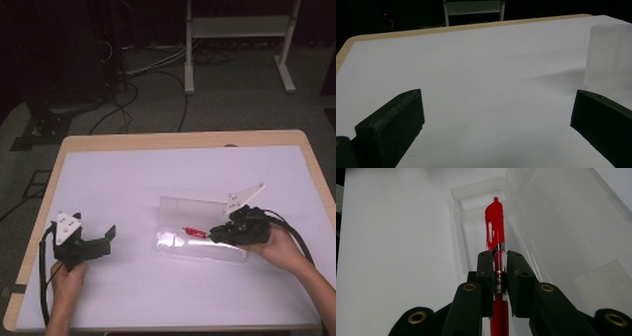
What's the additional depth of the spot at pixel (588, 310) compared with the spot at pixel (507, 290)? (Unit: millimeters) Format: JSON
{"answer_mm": 43}
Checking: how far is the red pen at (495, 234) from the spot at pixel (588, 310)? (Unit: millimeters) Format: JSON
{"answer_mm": 109}
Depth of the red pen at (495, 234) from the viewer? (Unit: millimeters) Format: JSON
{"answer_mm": 119}
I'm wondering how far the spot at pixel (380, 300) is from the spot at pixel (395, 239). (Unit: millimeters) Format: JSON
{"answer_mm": 76}
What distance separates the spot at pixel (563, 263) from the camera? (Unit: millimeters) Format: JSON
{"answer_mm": 157}
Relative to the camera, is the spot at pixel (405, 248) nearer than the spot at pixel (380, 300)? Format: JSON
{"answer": false}
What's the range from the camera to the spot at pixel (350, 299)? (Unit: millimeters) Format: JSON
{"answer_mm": 167}
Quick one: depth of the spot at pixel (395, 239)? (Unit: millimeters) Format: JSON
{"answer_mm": 196}
